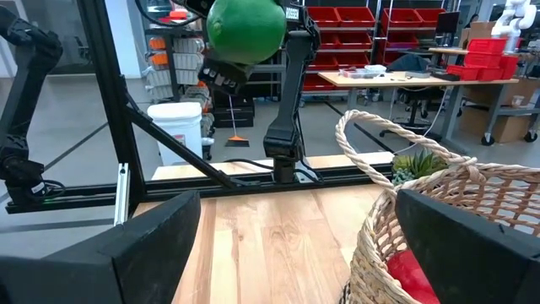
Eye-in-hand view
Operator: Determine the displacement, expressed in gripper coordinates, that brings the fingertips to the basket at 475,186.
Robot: 25.1 centimetres right; 10.6 centimetres down; 21.5 centimetres forward
